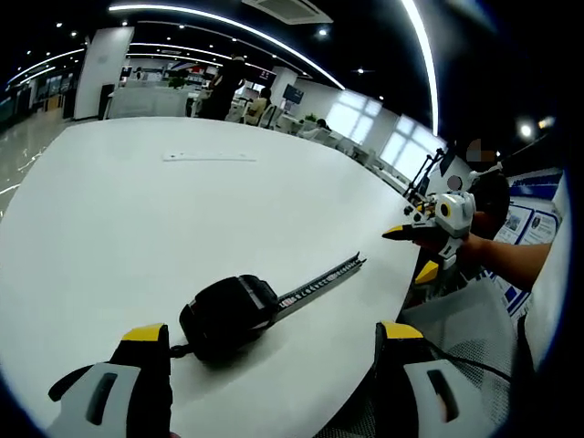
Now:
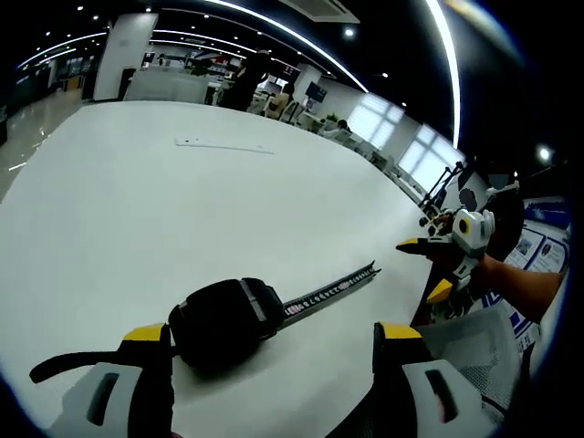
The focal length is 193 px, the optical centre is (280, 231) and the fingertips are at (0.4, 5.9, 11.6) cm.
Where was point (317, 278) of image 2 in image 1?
[306, 272]
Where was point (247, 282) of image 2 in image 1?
[244, 278]
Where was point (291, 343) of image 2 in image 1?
[285, 335]
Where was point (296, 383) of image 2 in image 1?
[294, 371]
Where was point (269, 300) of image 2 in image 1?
[265, 293]
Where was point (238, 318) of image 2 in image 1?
[241, 312]
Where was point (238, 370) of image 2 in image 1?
[240, 363]
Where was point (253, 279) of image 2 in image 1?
[248, 276]
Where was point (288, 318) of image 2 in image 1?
[283, 310]
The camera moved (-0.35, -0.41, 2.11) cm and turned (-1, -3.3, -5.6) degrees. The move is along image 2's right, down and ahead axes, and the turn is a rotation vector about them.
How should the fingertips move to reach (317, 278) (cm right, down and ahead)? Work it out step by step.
Match in image 1: (306, 272)
Lens distortion: small
Without the rotation = (306, 272) rotated by (1, 3.3, 5.6) degrees = (313, 272)
Disparity in y = 272 − 278 = -6 px, too small to triangulate
Estimated depth ≈ 26.4 cm
Right of the camera ≈ 5.2 cm
Down from the camera ≈ 6.7 cm
Offset = (right, down, depth) − fingertips = (5.2, 6.7, 26.4) − (0.4, 5.9, 11.6) = (4.8, 0.8, 14.8) cm
Between the fingers? no
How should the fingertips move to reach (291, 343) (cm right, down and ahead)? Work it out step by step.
Match in image 1: (285, 335)
Lens distortion: too large to triangulate
Estimated depth ≈ 18.1 cm
Right of the camera ≈ 1.2 cm
Down from the camera ≈ 11.9 cm
Offset = (right, down, depth) − fingertips = (1.2, 11.9, 18.1) − (0.4, 5.9, 11.6) = (0.8, 6.0, 6.5) cm
Between the fingers? no
